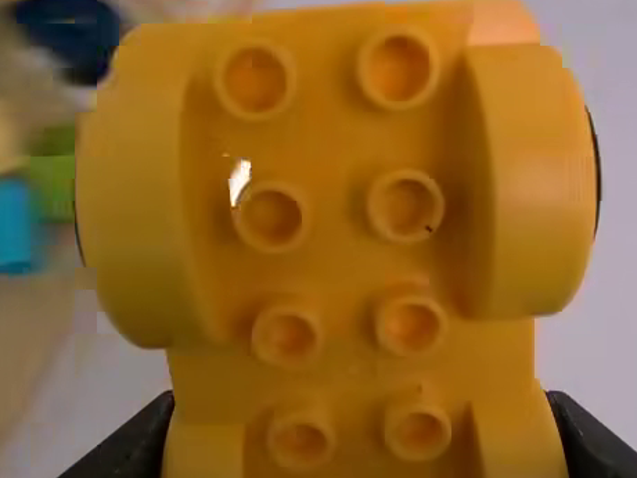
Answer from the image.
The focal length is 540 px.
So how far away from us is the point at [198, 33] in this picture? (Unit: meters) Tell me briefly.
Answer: Depth: 0.067 m.
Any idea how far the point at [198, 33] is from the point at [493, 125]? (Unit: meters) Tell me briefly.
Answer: 0.038 m
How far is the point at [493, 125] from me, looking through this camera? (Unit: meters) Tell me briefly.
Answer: Around 0.060 m.
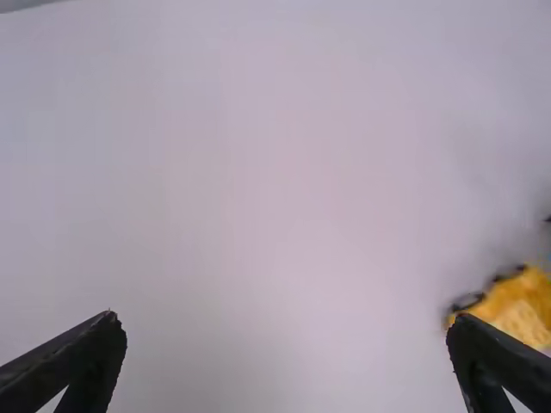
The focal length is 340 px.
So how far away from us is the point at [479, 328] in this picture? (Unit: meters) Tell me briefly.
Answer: Depth: 0.081 m.
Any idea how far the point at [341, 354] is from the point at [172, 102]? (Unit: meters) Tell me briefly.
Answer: 0.255 m
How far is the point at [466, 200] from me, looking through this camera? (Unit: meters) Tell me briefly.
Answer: Around 0.307 m.
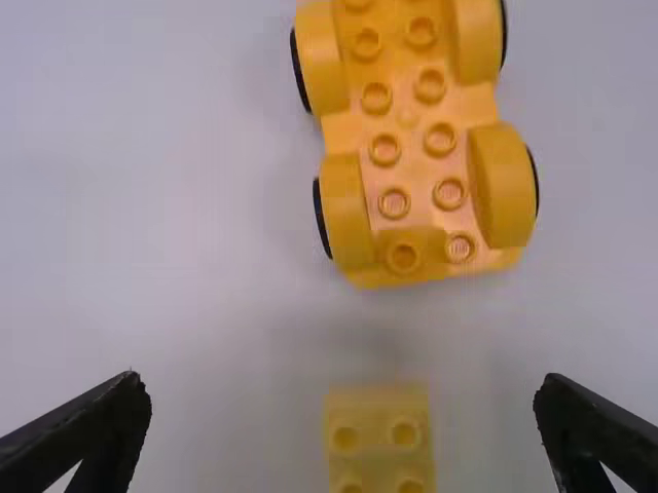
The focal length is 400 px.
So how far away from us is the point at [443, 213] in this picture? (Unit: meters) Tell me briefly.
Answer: Depth: 0.113 m.
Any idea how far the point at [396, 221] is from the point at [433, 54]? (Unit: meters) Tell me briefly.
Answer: 0.049 m
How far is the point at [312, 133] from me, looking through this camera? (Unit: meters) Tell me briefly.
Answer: Around 0.142 m.
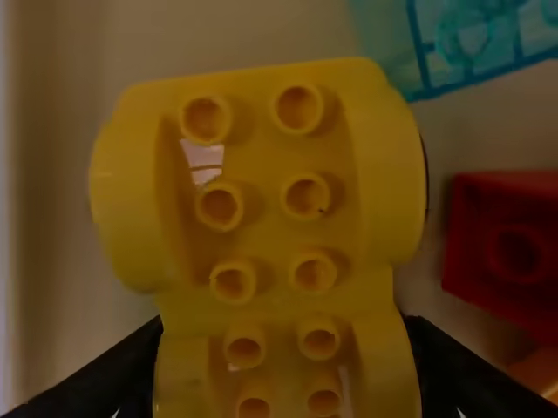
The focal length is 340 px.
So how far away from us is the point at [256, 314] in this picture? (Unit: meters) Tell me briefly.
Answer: Depth: 0.074 m.
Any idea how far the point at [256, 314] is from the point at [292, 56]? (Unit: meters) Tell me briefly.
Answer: 0.060 m
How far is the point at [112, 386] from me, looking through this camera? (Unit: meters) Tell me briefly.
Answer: Around 0.063 m.
